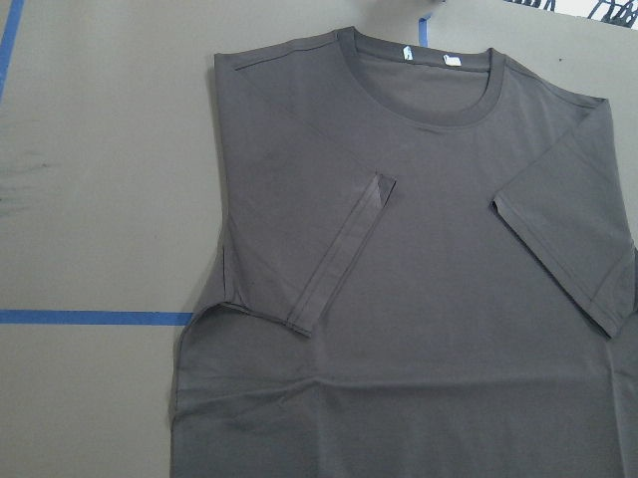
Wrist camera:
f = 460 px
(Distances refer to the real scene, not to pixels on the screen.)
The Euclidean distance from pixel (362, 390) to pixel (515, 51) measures 43.7 cm.
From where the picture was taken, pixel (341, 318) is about 38.7 cm away.
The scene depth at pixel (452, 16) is 54.1 cm.
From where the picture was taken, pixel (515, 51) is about 54.9 cm away.
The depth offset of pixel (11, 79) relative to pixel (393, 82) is -10.1 cm.
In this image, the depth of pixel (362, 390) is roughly 37.1 cm.
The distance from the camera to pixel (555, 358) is 42.3 cm.
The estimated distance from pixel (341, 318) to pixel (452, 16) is 38.7 cm.
